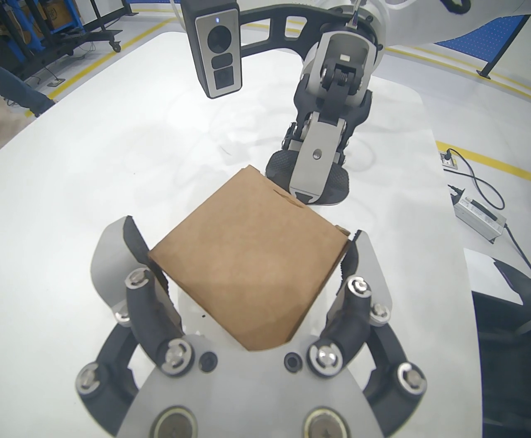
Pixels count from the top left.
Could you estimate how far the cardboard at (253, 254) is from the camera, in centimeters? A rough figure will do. 10 cm from the camera.
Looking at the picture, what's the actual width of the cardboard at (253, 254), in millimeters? I'd estimate 81 mm.
